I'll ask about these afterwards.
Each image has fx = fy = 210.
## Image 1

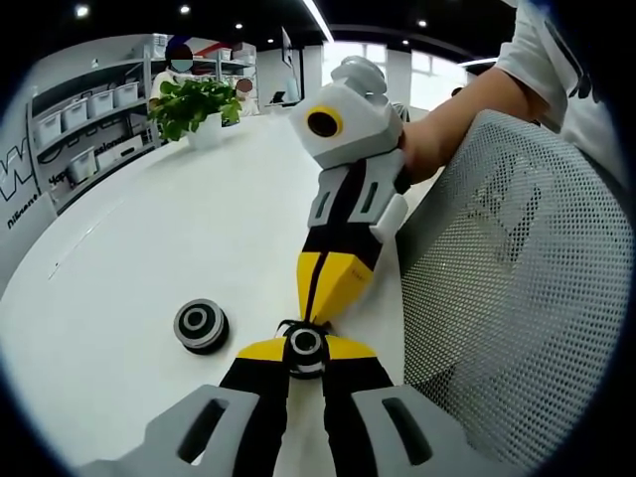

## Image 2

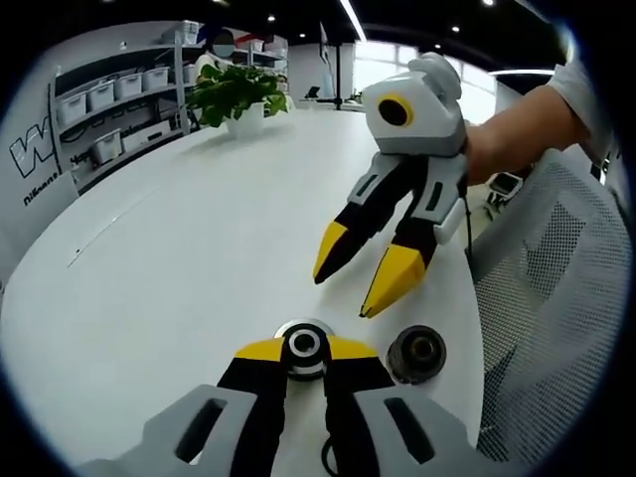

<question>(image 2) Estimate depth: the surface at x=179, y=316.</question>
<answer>0.148 m</answer>
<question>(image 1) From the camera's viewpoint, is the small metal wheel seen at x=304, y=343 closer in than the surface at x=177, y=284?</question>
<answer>yes</answer>
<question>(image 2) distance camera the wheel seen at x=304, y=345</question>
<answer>0.125 m</answer>
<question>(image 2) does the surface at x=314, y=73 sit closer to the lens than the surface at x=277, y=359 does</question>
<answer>no</answer>
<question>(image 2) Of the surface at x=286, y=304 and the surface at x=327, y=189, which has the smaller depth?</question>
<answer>the surface at x=286, y=304</answer>
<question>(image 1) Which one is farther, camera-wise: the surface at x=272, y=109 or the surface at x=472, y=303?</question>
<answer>the surface at x=272, y=109</answer>
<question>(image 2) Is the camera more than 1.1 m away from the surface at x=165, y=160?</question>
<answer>no</answer>
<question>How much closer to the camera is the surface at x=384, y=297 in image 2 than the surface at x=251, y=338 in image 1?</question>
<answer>0.025 m</answer>
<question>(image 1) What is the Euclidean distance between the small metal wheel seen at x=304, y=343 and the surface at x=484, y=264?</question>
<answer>0.151 m</answer>
